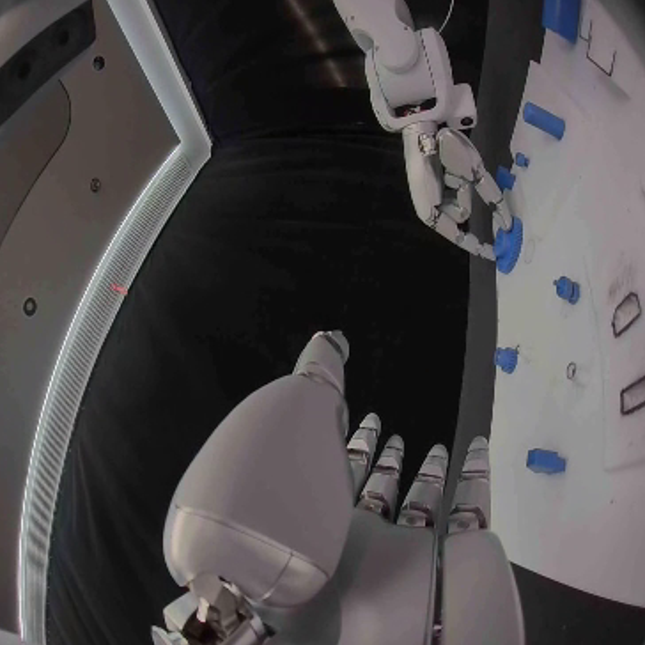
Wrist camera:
Q: The surface at <227, 176> — depth? No need to be exact.
A: The surface at <227, 176> sits about 1.23 meters away.
Q: In this picture, how far from the camera is the surface at <279, 243>? No need to be exact.
A: It's roughly 0.87 meters from the lens.
Q: Tell me the distance from the viewpoint to the surface at <295, 213>. No need to be exact.
A: Depth: 0.92 meters.
